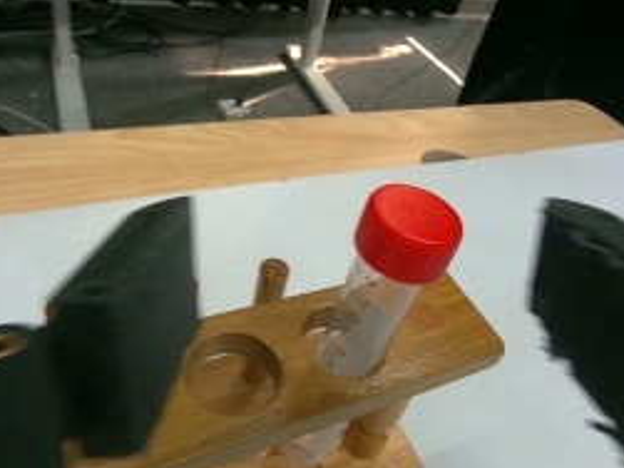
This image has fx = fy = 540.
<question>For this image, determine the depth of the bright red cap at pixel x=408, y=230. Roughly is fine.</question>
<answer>11 centimetres</answer>
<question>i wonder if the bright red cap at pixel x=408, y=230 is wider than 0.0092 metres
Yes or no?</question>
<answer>Yes</answer>
